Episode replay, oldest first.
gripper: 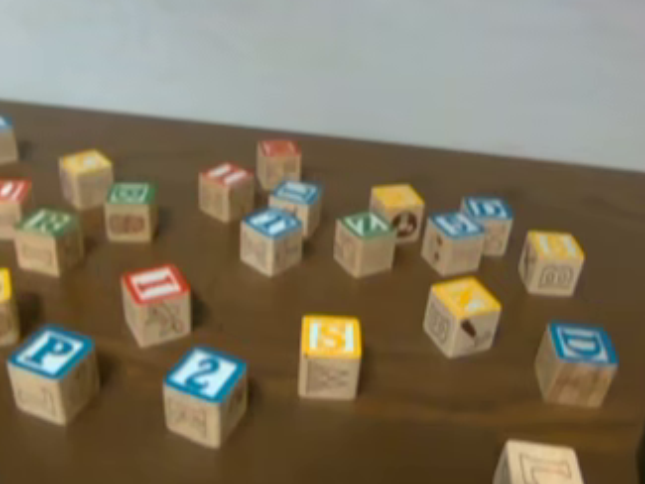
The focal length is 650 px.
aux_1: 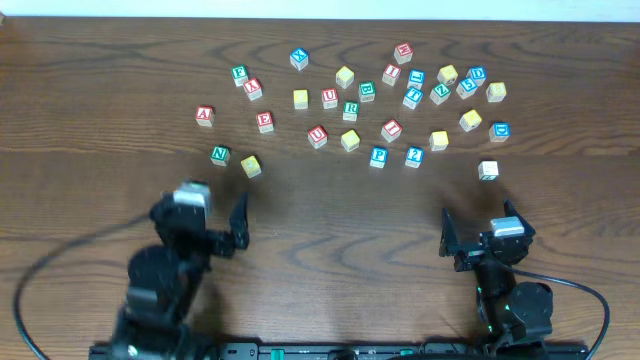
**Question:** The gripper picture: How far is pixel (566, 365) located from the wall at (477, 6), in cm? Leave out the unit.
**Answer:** 34.3

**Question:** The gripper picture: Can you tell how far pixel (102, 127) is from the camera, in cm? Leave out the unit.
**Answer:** 60.1

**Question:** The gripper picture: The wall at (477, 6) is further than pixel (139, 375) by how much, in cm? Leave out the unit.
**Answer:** 21.4

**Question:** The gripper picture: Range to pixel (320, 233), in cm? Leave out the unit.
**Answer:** 46.7

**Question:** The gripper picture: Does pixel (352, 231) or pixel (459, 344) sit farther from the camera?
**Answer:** pixel (352, 231)

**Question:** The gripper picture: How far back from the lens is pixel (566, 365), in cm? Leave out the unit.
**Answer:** 32.8

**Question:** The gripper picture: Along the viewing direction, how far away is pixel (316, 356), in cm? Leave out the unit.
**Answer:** 31.4

